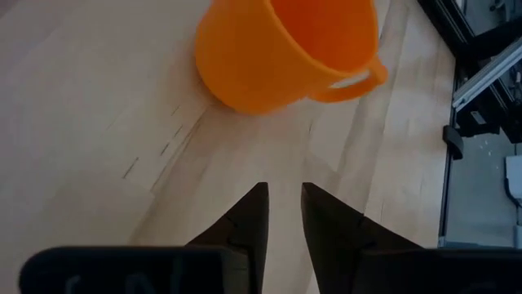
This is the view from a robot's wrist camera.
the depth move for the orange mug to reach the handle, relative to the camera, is farther
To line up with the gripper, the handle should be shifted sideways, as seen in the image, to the left.
